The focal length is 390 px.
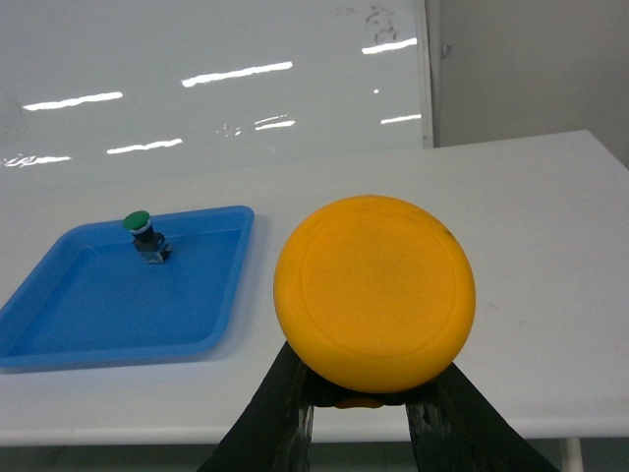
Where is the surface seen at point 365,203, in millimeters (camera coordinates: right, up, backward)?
(9, 8, -77)

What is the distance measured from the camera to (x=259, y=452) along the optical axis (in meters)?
0.059

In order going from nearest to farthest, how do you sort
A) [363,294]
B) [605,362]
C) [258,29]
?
[363,294]
[605,362]
[258,29]

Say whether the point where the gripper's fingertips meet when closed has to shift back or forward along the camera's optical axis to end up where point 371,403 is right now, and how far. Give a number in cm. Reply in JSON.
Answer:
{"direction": "back", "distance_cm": 2.5}

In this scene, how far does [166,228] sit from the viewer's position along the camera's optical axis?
0.617 metres

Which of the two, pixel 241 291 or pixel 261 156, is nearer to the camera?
pixel 241 291

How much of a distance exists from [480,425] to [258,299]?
0.440 meters

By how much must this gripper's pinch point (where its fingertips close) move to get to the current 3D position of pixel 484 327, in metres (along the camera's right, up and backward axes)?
(0.167, -0.069, -0.318)

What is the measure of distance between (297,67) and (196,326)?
485 mm

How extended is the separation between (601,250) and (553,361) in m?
0.182

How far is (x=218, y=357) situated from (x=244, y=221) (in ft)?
0.677

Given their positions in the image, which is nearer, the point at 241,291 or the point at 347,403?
the point at 347,403

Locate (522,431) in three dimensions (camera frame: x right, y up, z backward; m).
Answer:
(0.181, -0.169, -0.347)

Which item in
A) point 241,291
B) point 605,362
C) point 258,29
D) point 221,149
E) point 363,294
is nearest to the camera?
point 363,294

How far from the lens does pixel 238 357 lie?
1.419ft

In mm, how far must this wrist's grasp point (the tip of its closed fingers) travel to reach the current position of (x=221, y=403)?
346

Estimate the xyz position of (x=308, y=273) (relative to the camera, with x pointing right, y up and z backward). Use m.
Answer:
(-0.002, -0.006, -0.070)

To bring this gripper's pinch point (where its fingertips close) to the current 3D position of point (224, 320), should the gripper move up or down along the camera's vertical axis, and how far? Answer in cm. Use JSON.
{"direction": "down", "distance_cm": 6.3}

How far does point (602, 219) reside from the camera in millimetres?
510

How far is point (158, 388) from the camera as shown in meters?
0.423

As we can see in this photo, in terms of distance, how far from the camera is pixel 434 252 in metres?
0.071

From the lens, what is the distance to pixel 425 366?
0.066 m

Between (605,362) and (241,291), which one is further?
(241,291)

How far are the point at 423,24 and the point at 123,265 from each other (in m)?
0.622

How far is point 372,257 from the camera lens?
7.1 cm

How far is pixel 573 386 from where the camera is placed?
359mm

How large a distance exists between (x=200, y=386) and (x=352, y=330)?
0.398m
